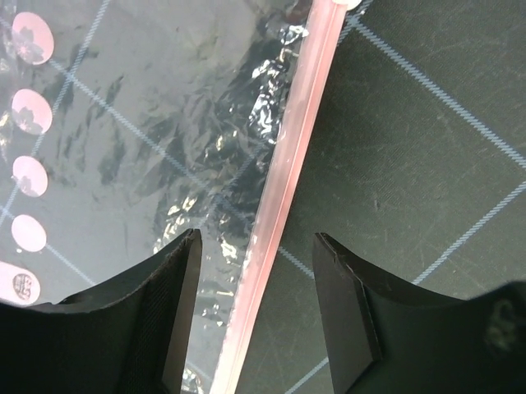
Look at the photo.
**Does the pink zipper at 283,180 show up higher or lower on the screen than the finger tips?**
higher

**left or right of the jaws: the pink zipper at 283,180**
right

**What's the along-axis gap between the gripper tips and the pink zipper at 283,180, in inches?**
about 1.3 inches

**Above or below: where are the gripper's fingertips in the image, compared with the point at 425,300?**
above

